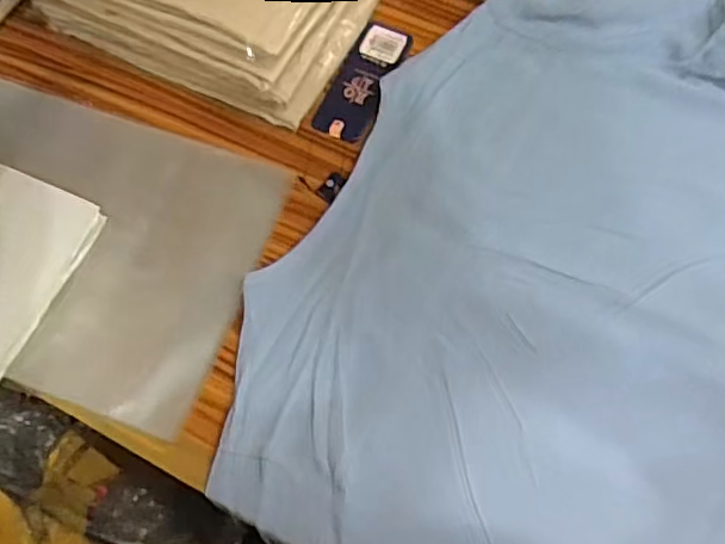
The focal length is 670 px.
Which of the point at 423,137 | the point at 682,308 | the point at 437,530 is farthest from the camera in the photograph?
the point at 423,137

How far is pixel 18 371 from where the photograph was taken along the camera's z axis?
0.498 m

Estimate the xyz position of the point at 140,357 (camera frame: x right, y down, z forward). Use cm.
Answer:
(-16.7, 6.4, 50.5)

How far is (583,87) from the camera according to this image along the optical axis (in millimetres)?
574

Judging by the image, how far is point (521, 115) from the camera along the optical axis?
0.573 meters

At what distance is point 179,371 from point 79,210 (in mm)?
159

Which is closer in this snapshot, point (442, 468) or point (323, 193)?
point (442, 468)

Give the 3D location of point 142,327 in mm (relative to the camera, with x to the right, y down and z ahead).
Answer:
(-168, 42, 515)

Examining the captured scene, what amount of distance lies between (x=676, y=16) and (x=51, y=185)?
0.541 meters

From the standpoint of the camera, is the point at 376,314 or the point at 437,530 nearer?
the point at 437,530

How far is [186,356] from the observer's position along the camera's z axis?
19.91 inches

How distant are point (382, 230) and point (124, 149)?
0.226m

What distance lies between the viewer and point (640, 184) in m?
0.530

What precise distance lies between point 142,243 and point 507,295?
28.8cm

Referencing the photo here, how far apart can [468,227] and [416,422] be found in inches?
6.28

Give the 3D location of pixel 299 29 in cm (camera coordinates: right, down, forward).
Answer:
(-4.7, -18.4, 51.1)

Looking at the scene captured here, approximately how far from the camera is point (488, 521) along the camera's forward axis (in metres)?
0.453

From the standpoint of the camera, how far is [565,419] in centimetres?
47.3

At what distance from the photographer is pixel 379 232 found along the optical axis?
531mm

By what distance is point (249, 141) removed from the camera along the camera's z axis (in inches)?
22.02

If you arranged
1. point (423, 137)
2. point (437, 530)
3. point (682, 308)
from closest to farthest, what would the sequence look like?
point (437, 530) < point (682, 308) < point (423, 137)

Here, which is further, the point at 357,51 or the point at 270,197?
the point at 357,51

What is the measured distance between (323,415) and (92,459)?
0.705 ft
